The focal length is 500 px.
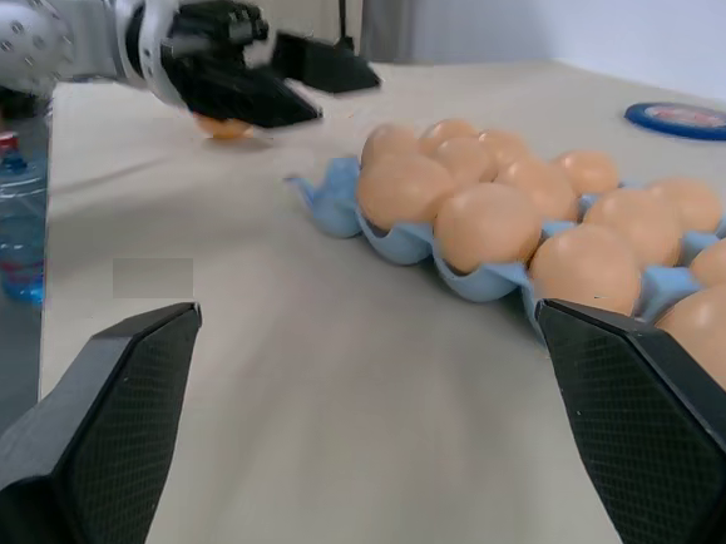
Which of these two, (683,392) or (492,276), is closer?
(683,392)

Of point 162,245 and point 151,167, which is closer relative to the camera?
point 162,245

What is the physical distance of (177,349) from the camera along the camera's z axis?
3.45 inches

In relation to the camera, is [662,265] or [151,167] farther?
[151,167]

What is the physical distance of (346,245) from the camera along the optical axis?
0.293 m

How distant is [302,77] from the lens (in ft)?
1.006

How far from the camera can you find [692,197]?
0.257 metres

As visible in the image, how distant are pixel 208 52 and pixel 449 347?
196mm

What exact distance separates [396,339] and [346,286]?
0.047 m

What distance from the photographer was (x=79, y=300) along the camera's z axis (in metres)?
0.230

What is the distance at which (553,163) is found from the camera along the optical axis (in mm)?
287

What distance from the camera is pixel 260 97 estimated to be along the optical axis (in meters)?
0.239

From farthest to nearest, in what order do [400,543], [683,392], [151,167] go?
[151,167] > [400,543] > [683,392]

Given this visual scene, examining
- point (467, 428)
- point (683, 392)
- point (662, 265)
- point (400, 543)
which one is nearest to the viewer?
point (683, 392)

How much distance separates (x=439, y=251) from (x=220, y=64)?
146 mm

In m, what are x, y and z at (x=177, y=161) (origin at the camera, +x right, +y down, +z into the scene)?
(-0.150, -0.090, 0.394)

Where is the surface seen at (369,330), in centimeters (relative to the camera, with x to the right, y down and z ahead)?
(0.3, 2.7, 22.6)

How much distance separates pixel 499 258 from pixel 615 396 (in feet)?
0.465

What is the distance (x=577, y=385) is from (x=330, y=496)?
93mm

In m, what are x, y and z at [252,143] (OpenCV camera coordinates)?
(-0.098, -0.114, 0.437)

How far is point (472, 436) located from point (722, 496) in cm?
12.2

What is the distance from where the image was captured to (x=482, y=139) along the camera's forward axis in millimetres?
311

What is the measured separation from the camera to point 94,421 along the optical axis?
0.194 ft
